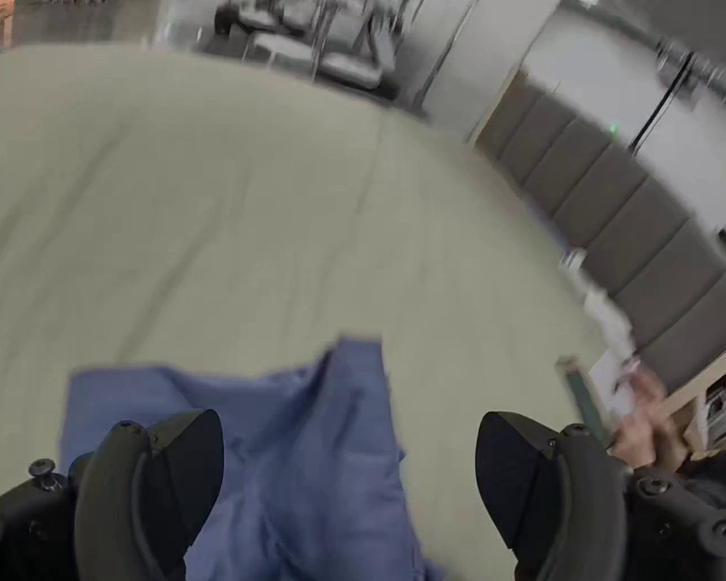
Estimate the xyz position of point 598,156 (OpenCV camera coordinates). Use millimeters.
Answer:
(703, -380, 730)

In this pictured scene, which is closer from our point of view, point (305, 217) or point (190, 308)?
point (190, 308)

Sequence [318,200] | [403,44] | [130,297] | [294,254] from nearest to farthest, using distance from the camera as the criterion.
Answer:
[130,297], [294,254], [318,200], [403,44]

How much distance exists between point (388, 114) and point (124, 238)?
99.6 cm

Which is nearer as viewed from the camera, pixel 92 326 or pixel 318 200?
pixel 92 326

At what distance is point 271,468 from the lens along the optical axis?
19.0 cm

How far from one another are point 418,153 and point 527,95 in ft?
1.859

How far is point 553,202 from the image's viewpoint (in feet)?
2.855

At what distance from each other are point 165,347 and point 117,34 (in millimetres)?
3889

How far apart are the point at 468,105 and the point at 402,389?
2.966m

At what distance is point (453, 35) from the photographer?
2556mm

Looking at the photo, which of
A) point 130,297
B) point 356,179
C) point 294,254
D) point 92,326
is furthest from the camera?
point 356,179

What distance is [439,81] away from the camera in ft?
9.206

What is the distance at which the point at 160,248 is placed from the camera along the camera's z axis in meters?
0.260

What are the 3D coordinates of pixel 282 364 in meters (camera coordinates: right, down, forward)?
(-0.066, 0.062, 0.258)

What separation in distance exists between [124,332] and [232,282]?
110mm

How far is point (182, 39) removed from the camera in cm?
227.1

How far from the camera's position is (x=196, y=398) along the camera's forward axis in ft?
0.632

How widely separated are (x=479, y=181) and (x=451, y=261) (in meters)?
0.554

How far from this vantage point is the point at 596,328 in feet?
2.171

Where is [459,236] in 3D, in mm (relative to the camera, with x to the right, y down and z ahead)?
(180, -99, 578)

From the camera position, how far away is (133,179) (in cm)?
29.1

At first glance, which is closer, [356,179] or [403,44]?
[356,179]
